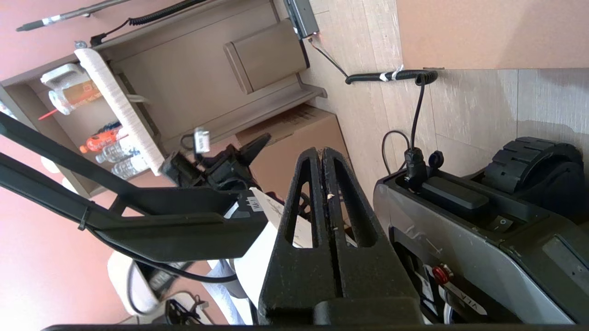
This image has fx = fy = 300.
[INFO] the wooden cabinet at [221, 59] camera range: 1.447 meters
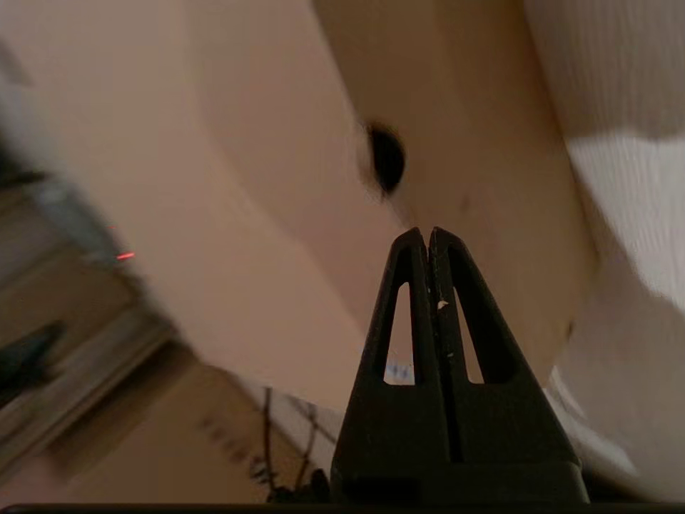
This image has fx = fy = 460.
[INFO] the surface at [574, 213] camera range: 0.274 meters
